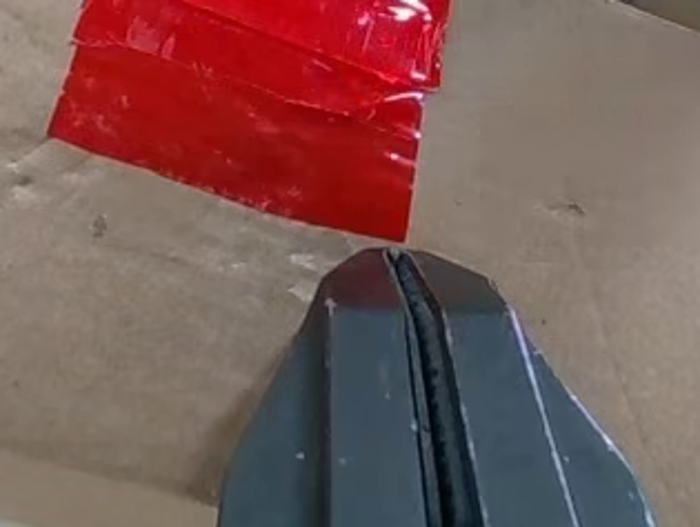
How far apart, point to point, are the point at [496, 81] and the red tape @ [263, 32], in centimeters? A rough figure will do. Roughly 4 cm
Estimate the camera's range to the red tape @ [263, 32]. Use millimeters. Roughly 117 mm
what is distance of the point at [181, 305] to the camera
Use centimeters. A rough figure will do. Roughly 10 cm
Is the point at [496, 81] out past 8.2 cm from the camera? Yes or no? Yes
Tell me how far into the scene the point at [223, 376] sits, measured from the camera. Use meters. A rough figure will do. Roughly 0.10 m
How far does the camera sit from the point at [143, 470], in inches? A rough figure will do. Roughly 4 in
